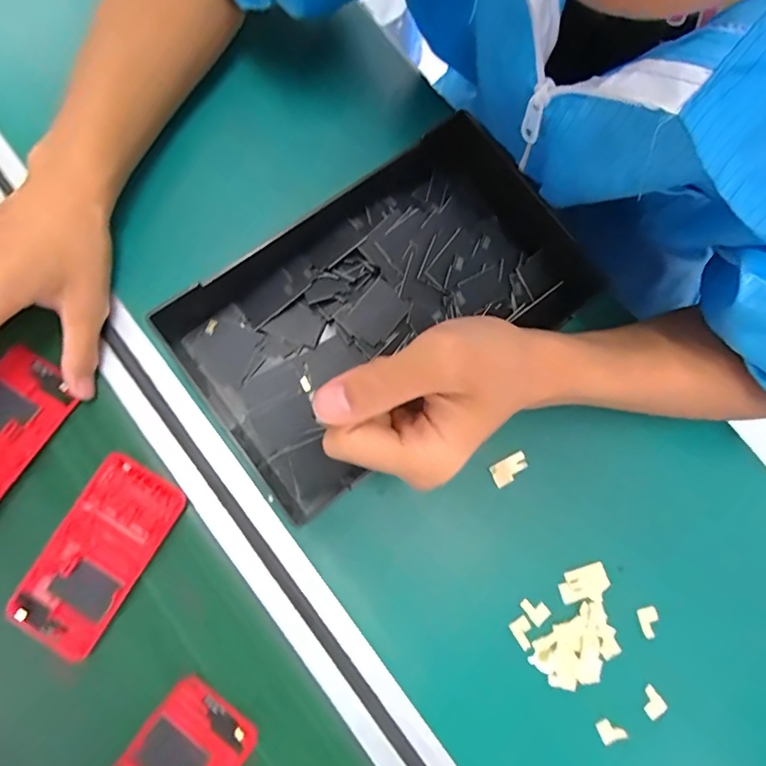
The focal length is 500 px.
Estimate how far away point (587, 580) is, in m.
0.34
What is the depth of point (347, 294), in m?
0.34
